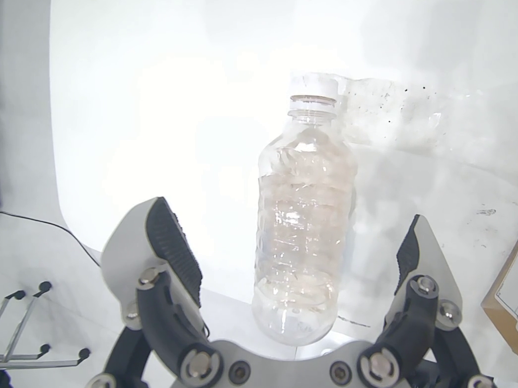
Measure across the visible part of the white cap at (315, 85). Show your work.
Physical span: about 2.9 cm
Endpoints: (290, 83), (337, 87)
Span in the image = sqrt((337 - 290)^2 + (87 - 83)^2) = 47 px
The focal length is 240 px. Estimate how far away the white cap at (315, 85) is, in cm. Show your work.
Depth = focal length * physical span / span in the image = 240 * 2.9 / 47 = 14.8 cm
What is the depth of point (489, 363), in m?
0.20
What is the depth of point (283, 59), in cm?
17.7
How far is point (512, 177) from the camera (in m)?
0.16
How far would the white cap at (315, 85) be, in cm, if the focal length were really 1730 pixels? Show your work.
Depth = focal length * physical span / span in the image = 1730 * 2.9 / 47 = 106.7 cm
